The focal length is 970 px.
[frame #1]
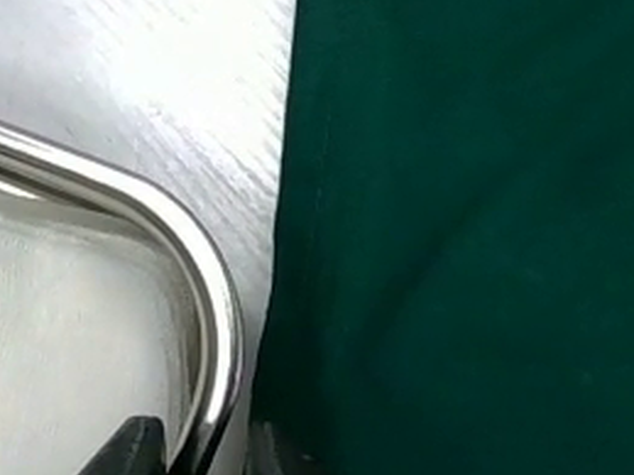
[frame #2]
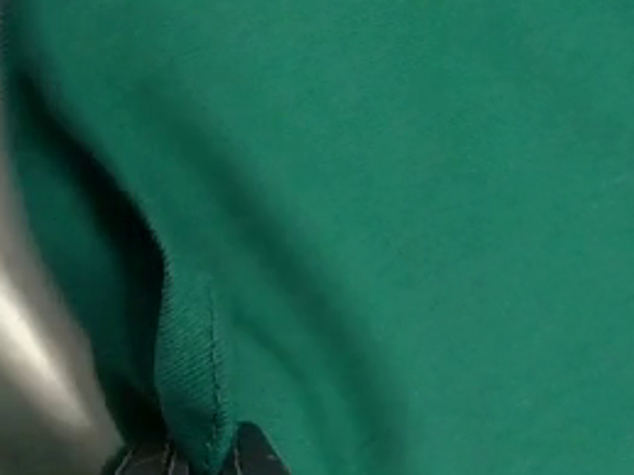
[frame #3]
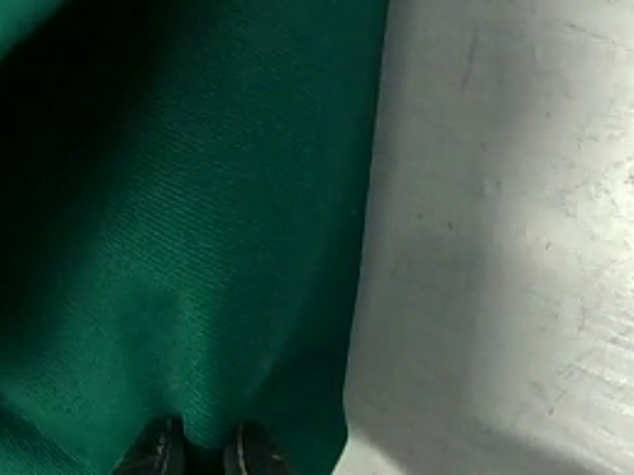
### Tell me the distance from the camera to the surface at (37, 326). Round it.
around 16 cm

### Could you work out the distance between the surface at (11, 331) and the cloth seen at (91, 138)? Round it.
around 4 cm

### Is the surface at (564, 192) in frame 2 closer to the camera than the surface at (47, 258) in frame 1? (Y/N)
N

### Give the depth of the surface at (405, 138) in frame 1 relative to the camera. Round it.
around 19 cm

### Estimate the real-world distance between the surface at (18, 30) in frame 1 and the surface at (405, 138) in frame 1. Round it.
around 8 cm

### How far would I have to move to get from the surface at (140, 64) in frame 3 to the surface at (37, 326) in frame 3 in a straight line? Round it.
around 5 cm

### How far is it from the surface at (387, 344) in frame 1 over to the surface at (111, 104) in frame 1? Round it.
around 7 cm

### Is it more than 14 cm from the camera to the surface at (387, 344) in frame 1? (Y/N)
Y

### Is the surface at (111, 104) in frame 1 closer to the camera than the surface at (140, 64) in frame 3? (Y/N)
N

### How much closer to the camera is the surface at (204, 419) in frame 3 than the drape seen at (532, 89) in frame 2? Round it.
6 cm

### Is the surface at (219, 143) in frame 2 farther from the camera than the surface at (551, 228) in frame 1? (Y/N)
N

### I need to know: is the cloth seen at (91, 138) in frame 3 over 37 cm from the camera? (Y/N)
N

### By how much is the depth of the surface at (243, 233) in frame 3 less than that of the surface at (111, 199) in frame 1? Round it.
3 cm

